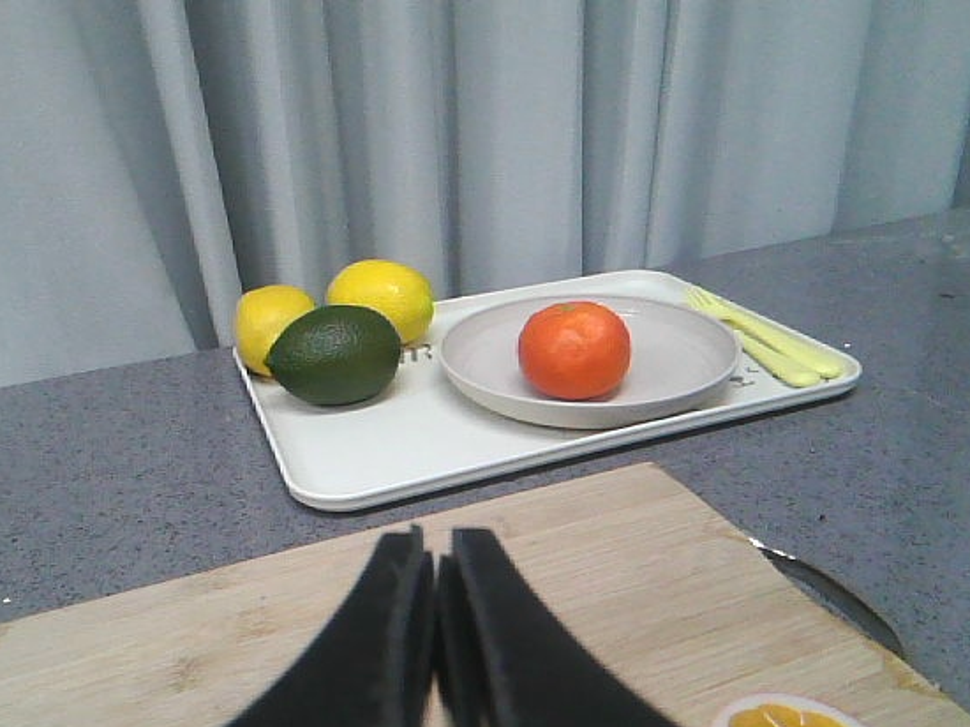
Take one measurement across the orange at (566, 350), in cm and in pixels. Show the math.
Real size ≈ 6.7 cm
Endpoints: (519, 350), (630, 350)
Size in the image = 630 - 519 = 111 px
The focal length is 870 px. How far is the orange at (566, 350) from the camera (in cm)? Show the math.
Depth = focal length × real size / size in the image = 870 × 6.7 / 111 = 52.5 cm
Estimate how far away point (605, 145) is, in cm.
76.3
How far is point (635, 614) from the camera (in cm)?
35.1
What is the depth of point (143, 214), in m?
0.631
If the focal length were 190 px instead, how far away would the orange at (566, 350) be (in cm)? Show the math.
Depth = focal length × real size / size in the image = 190 × 6.7 / 111 = 11.5 cm
